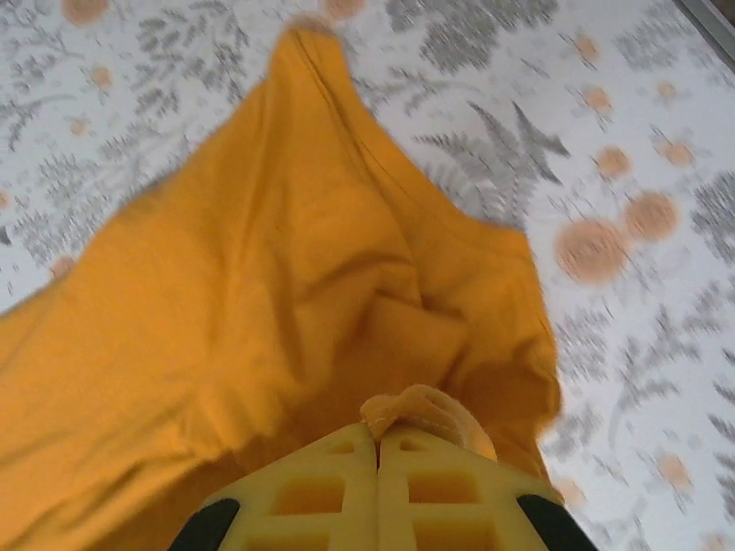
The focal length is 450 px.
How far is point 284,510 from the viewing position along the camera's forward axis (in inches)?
2.63

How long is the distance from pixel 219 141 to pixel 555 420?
0.27m

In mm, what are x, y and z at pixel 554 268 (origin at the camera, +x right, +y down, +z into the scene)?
(111, -4, 270)

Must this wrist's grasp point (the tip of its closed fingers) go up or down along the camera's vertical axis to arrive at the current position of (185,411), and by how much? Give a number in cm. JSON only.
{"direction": "down", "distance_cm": 4.8}

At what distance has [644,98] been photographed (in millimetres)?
277

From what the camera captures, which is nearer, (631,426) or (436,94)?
(631,426)

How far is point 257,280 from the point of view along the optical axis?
275mm

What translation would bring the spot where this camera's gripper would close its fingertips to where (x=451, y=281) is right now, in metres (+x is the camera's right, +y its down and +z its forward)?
(0.047, -0.032, 0.174)

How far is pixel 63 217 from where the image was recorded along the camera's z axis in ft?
1.04

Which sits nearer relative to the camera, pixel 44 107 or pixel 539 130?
pixel 539 130

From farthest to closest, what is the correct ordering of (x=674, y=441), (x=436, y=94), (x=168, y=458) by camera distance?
(x=436, y=94) → (x=168, y=458) → (x=674, y=441)

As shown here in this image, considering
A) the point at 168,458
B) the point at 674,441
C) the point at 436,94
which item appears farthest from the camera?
the point at 436,94

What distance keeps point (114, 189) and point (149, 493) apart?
0.670 ft

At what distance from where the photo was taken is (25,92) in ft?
1.11

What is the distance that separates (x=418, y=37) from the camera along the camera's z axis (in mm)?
302

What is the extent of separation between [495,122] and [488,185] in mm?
43

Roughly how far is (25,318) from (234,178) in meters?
0.17

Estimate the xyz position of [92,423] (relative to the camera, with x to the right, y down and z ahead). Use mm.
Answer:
(-173, 92, 275)

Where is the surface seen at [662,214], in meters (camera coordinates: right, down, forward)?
(0.175, -0.037, 0.266)

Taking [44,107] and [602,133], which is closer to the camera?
[602,133]

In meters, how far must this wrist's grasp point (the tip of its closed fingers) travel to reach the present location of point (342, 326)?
0.17

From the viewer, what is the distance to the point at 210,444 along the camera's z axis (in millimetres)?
266

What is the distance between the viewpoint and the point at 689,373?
0.828 feet

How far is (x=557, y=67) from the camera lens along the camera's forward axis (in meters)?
0.29

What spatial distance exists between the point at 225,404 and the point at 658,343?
0.26 metres

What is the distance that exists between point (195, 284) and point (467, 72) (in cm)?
22.3

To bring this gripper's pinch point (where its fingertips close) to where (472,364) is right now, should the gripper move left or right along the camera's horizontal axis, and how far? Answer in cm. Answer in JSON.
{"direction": "right", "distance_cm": 5.7}
